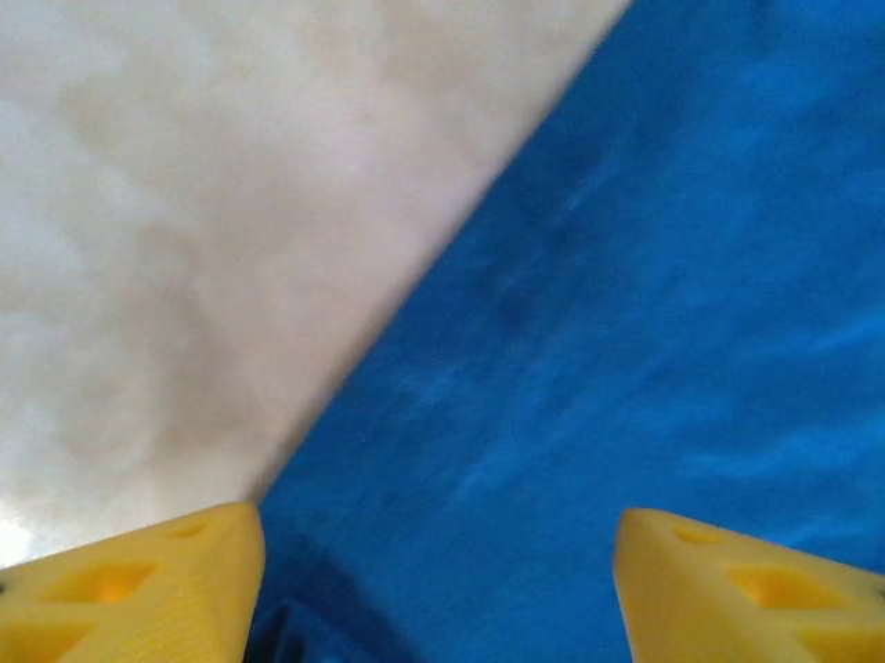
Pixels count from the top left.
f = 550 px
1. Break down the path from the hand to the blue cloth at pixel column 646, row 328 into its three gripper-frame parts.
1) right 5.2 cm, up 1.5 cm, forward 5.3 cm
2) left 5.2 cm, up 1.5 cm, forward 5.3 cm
1
